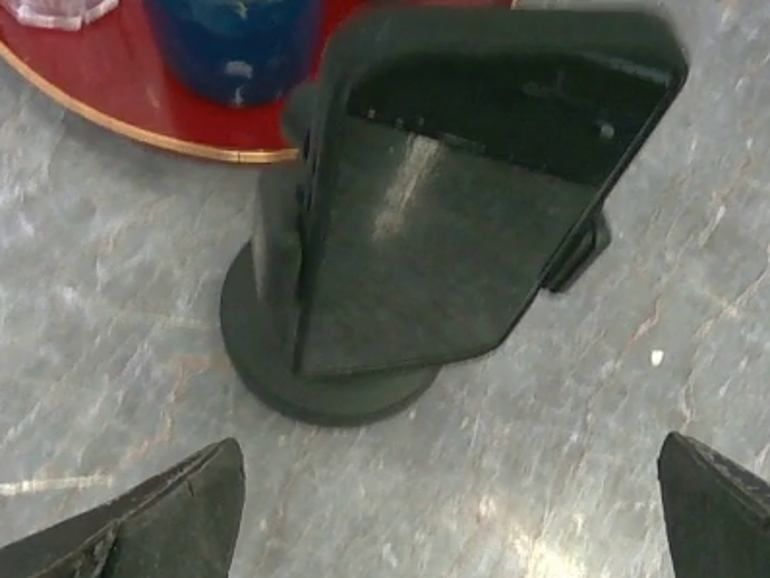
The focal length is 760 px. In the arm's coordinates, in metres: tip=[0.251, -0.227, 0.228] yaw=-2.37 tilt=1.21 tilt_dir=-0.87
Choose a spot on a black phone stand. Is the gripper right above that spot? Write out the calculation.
Black phone stand: pixel (324, 368)
Going straight down, the gripper lands at: (374, 546)
Error right in the image: about -0.027 m
Error up in the image: about 0.048 m
Image right, in the arm's axes = (cos(yaw), sin(yaw)) = (cos(-2.37), sin(-2.37)) = (-0.717, -0.697)
Image up, in the arm's axes = (-sin(yaw), cos(yaw)) = (0.697, -0.717)
Move = error right * image right + error up * image up = -0.027 * (-0.717, -0.697) + 0.048 * (0.697, -0.717) = (0.053, -0.016) m
Goal = tip + move = (0.251, -0.227) + (0.053, -0.016) = (0.304, -0.243) m
Distance to move = sqrt(0.053^2 + (-0.016)^2) = 0.055 m
Lined up (within 0.02 m)? 0.055 >= 0.02, so no
